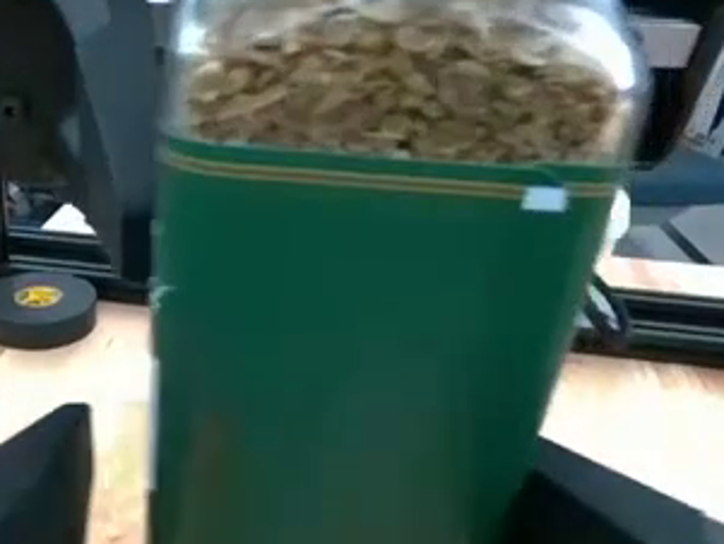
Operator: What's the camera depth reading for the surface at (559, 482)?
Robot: 8.9 centimeters
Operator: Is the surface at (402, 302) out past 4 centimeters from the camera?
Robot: Yes
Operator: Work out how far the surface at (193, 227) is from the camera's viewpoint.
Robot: 6.9 centimeters
